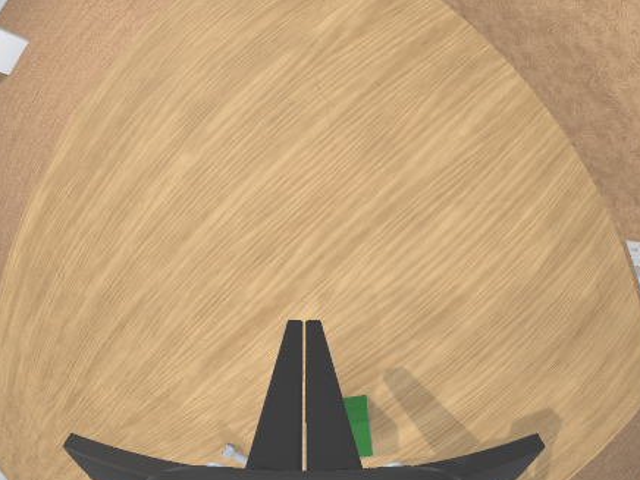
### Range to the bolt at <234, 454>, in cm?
Maybe 19 cm.

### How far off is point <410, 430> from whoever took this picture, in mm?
186 mm.

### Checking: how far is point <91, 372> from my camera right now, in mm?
Point <91, 372> sits about 208 mm away.

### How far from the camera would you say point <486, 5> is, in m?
Point <486, 5> sits about 0.33 m away.

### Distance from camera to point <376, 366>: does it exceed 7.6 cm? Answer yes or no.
Yes

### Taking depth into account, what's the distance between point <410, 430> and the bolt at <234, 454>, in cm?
Somewhere around 14 cm.

